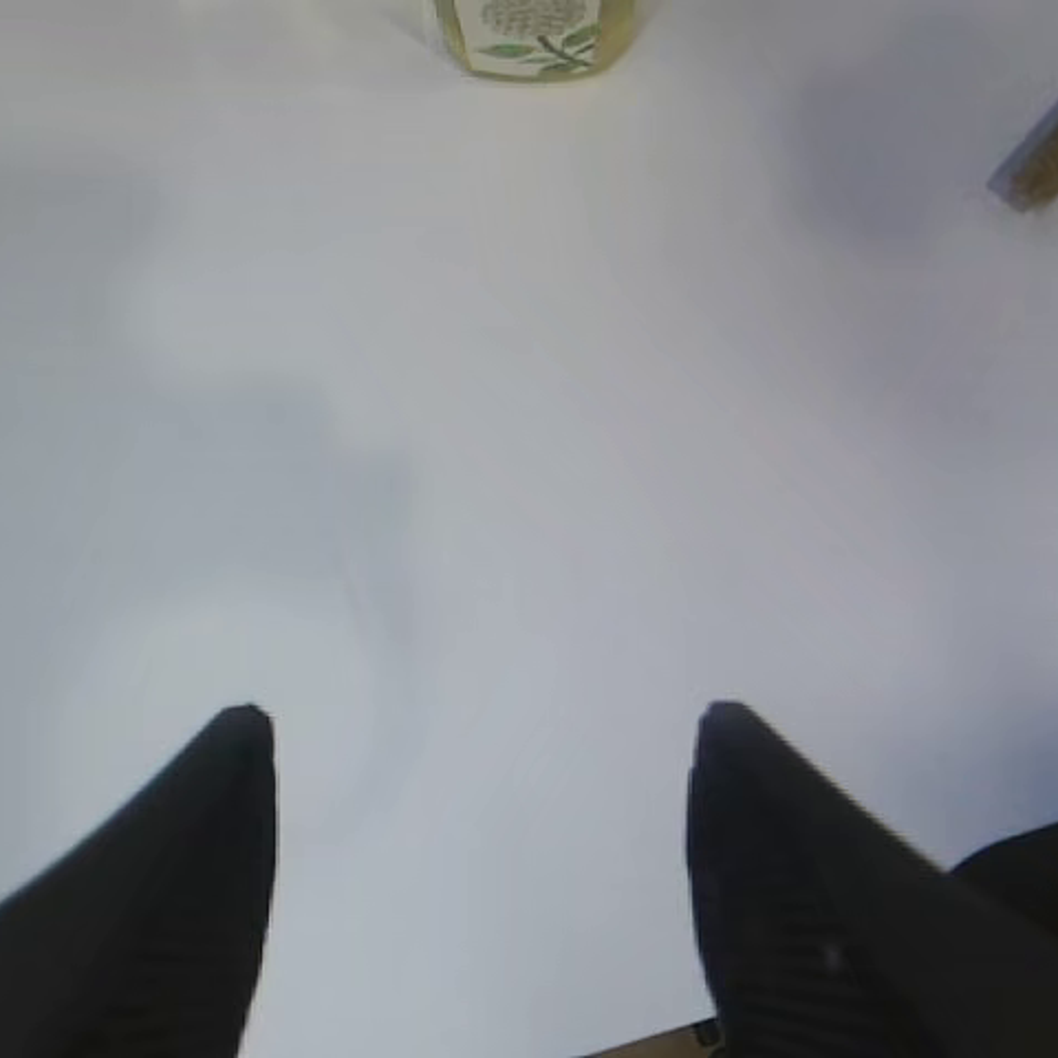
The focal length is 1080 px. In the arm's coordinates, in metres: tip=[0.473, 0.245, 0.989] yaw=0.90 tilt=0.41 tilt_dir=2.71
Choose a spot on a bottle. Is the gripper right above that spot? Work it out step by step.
Bottle: pixel (497, 38)
Spot straight below the gripper: (544, 612)
Gap right in the picture ≈ -0.013 m
Gap up in the picture ≈ 0.168 m
Picture right, in the arm's axes = (cos(yaw), sin(yaw)) = (cos(0.90), sin(0.90)) = (0.622, 0.783)
Picture up, in the arm's axes = (-sin(yaw), cos(yaw)) = (-0.783, 0.622)
Move = gap right · picture right + gap up · picture up = -0.013 · (0.622, 0.783) + 0.168 · (-0.783, 0.622) = (-0.140, 0.094) m
New position = tip + move = (0.473, 0.245) + (-0.140, 0.094) = (0.333, 0.339) m
Distance to move = √((-0.140)² + 0.094²) = 0.169 m
Lined up (within 0.02 m)? 0.169 ≥ 0.02, so no
